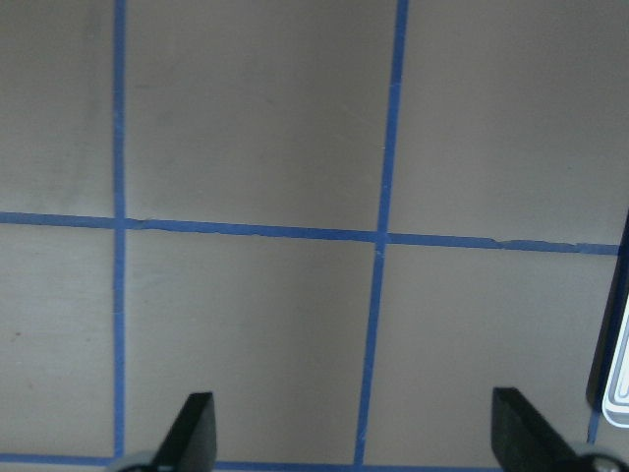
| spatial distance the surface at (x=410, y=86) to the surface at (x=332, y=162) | 0.09 meters. |
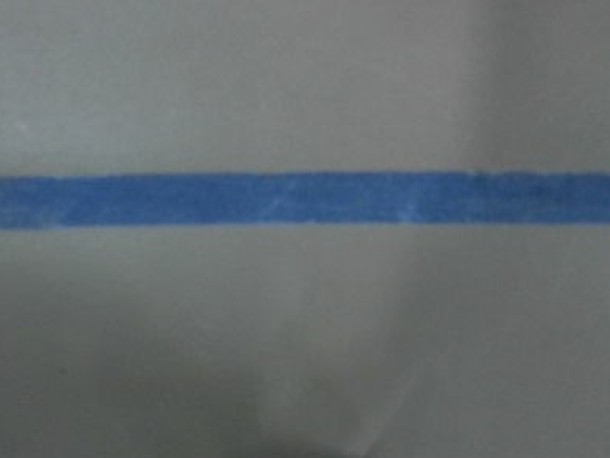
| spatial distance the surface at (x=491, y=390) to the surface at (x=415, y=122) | 0.06 meters. |
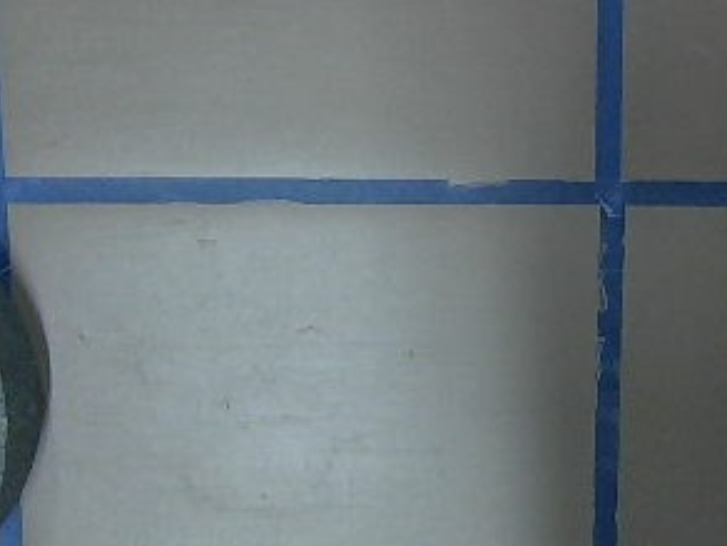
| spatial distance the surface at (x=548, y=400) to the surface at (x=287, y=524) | 0.12 meters. |
